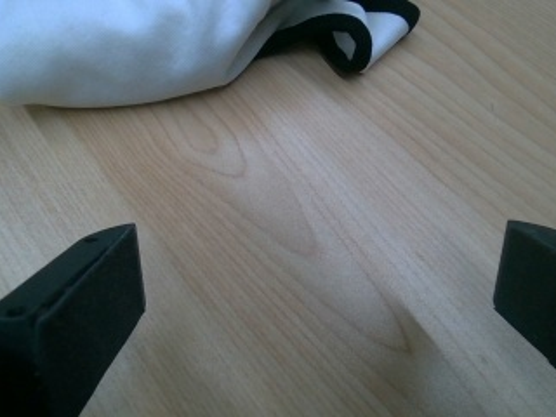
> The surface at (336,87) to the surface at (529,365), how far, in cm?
It comes to 11.8 cm.
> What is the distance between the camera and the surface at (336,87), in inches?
About 6.1 in from the camera.
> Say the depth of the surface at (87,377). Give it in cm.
That's 6.6 cm.
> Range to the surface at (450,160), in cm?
Maybe 14.3 cm.
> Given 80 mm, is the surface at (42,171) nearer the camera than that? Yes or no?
No
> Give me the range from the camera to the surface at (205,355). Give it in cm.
Its depth is about 10.6 cm.
